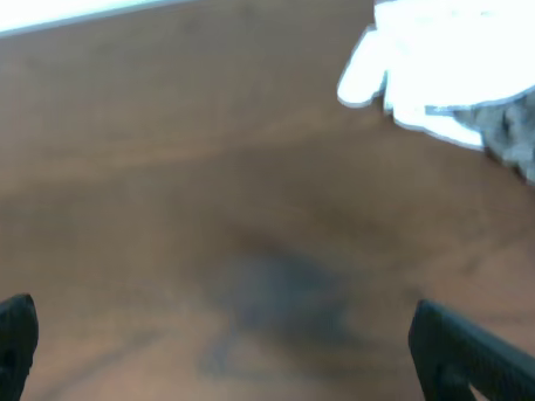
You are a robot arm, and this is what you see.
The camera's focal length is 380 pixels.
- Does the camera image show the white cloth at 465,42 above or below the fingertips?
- In the camera image, the white cloth at 465,42 is above the fingertips.
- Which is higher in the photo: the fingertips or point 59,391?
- In the photo, the fingertips appear higher than point 59,391.
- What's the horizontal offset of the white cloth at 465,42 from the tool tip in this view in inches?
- Close to 9.6 inches to the right.
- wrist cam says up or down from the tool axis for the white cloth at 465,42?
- I'd say up.
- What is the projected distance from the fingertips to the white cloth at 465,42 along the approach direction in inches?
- Roughly 13.4 inches ahead of the tips.
